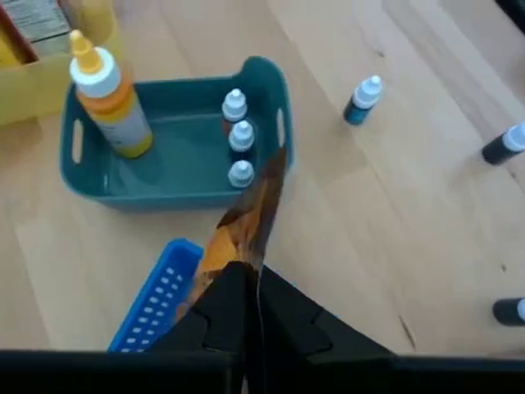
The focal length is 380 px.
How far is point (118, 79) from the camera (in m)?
0.23
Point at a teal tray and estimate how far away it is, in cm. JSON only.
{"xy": [174, 179], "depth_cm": 30.4}
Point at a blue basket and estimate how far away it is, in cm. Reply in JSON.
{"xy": [151, 316], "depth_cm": 24.8}
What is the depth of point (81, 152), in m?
0.28
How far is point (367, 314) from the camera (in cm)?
26.9
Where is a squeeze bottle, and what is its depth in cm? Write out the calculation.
Position in the image: (104, 88)
Edges: (84, 108), (130, 76)
Span in pixels = sqrt((130 - 84)**2 + (108 - 76)**2) = 56 px
True span ~ 3.6 cm
Depth = focal length * true span / span in pixels = 380 * 3.6 / 56 = 24.4 cm
